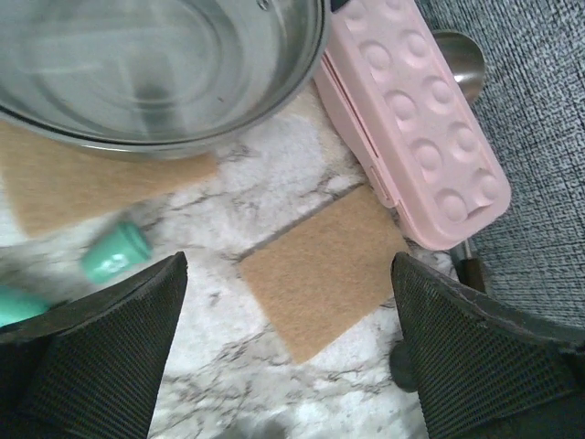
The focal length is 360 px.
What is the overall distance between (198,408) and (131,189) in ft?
0.577

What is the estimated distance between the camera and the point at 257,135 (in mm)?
327

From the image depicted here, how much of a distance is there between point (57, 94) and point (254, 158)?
16.2 cm

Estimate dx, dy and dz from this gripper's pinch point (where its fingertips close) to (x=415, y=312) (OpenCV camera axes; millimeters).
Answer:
(47, 13, -28)

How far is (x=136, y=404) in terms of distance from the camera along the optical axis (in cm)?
10.1

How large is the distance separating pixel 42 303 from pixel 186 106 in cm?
18.6

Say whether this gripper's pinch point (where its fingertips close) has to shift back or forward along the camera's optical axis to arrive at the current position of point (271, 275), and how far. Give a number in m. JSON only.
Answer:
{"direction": "forward", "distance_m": 0.156}

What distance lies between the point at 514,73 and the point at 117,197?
37.8 centimetres

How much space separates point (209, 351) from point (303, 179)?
0.168 metres

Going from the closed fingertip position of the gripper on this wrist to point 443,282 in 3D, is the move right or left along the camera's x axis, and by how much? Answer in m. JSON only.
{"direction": "right", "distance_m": 0.051}

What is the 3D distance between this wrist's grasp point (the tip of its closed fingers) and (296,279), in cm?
16.5

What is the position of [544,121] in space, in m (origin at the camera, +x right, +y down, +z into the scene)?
(0.233, -0.094, 0.332)

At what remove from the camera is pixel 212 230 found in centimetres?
29.9

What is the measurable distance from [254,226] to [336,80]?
0.147 metres

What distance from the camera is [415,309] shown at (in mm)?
121

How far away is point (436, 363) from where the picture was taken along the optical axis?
103 millimetres

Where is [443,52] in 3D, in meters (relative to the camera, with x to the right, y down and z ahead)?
(0.145, -0.164, 0.345)

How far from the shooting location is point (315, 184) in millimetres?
336

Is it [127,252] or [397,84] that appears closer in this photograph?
[127,252]

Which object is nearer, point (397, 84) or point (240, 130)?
point (240, 130)

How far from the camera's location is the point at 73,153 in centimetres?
27.0

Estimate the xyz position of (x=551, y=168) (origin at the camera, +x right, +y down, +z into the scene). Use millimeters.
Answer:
(244, -50, 336)

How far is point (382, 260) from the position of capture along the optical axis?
33.9 centimetres

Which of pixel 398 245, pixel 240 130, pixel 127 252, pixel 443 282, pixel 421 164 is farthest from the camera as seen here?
pixel 398 245

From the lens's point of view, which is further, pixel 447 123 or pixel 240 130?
pixel 447 123

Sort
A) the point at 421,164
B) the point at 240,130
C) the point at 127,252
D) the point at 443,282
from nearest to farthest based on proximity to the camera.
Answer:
the point at 443,282
the point at 240,130
the point at 127,252
the point at 421,164

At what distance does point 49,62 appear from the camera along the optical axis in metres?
0.283
